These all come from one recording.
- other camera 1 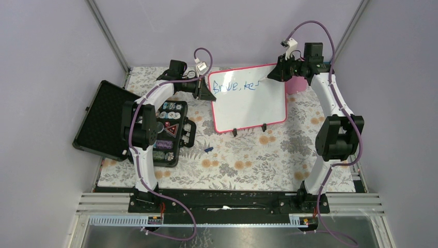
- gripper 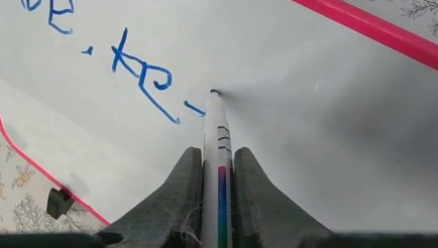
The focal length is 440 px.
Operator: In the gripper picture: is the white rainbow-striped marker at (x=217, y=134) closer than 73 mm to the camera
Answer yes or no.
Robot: no
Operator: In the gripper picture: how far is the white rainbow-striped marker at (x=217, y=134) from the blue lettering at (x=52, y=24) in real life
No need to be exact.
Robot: around 153 mm
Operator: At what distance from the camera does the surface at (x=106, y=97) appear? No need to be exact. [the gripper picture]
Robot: around 263 mm
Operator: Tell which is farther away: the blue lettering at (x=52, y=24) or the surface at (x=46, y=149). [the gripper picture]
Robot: the surface at (x=46, y=149)
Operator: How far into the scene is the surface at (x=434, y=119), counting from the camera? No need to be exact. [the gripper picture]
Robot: around 144 mm
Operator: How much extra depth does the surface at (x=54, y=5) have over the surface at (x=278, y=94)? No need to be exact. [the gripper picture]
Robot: around 64 mm
